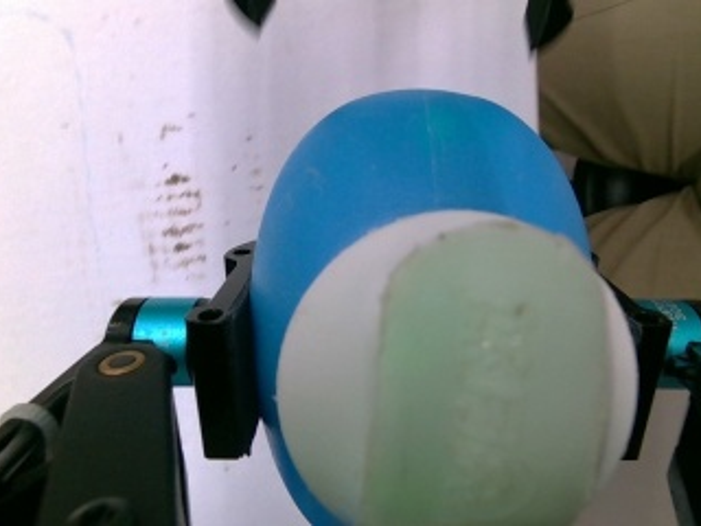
- Estimate depth: the point at <301, 467>. Tell me briefly.
- In this image, the depth of the point at <301, 467> is roughly 7 centimetres.
- Estimate depth: the point at <452, 134>. Tell me briefly.
- In this image, the depth of the point at <452, 134> is roughly 8 centimetres.
- Estimate depth: the point at <430, 204>. Tell me briefly.
- In this image, the depth of the point at <430, 204> is roughly 7 centimetres.
- Estimate depth: the point at <454, 222>. Tell me briefly.
- In this image, the depth of the point at <454, 222> is roughly 6 centimetres.
- Estimate depth: the point at <309, 60>. Tell me briefly.
- In this image, the depth of the point at <309, 60> is roughly 31 centimetres.
- Estimate depth: the point at <673, 340>. Tell me briefly.
- In this image, the depth of the point at <673, 340> is roughly 9 centimetres.
